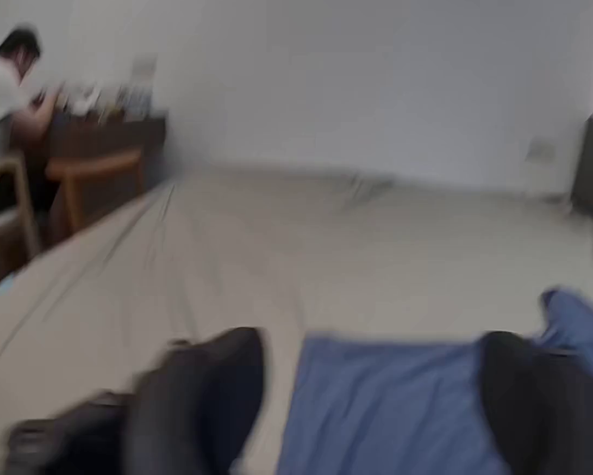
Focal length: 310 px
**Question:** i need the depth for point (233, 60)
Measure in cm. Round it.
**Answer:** 133

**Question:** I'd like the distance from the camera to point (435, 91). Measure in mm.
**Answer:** 1212

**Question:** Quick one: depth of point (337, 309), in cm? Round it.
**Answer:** 67

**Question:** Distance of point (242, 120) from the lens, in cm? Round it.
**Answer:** 143

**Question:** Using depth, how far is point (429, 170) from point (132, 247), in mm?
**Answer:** 1285

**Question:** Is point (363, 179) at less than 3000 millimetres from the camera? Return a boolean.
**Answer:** true

